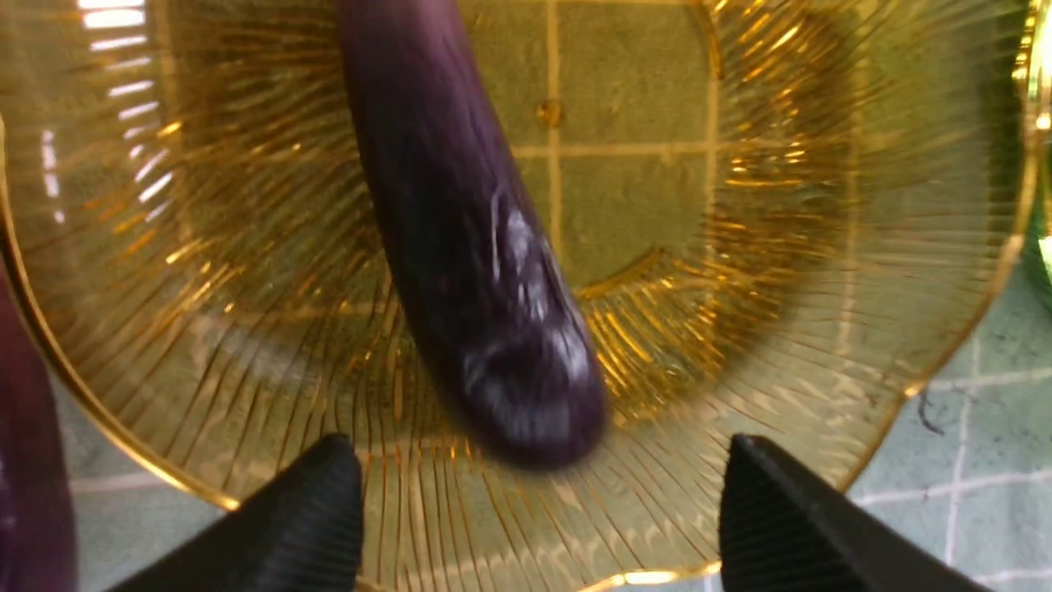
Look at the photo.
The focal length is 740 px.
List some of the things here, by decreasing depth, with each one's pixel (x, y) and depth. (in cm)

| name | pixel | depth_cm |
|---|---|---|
| amber glass bowl | [777, 219] | 22.0 |
| purple eggplant | [38, 554] | 18.4 |
| purple eggplant | [490, 310] | 16.1 |

